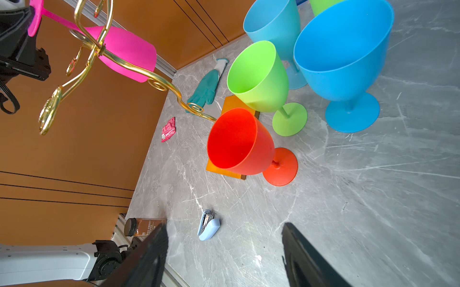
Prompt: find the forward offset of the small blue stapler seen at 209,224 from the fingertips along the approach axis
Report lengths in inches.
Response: Around 7 in

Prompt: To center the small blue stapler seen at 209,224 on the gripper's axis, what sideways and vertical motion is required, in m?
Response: Left 0.03 m, down 0.24 m

